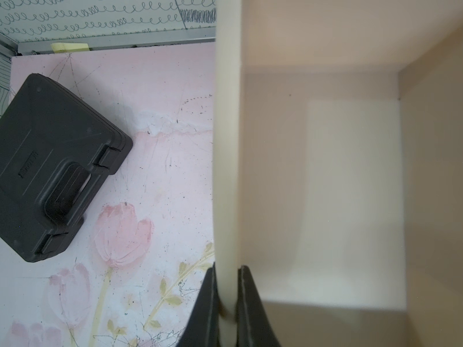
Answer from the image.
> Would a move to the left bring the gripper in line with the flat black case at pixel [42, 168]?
Yes.
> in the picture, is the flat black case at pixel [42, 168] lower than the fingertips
No.
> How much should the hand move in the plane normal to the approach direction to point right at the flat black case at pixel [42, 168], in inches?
11 inches left, 2 inches down.
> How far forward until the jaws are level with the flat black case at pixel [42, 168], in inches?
~8 inches.
